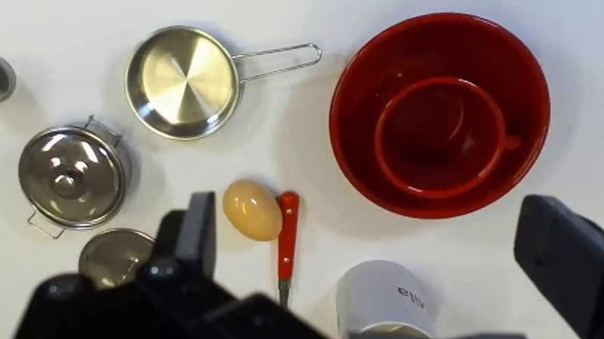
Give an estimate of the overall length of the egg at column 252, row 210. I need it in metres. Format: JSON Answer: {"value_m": 0.062}
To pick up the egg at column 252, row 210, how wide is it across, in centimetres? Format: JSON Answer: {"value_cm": 4.4}
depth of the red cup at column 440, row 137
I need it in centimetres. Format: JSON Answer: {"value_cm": 47.2}
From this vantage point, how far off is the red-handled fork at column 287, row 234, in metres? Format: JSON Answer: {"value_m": 0.516}
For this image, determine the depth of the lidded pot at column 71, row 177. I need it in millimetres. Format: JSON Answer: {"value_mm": 491}
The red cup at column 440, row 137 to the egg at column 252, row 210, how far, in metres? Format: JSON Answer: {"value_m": 0.174}
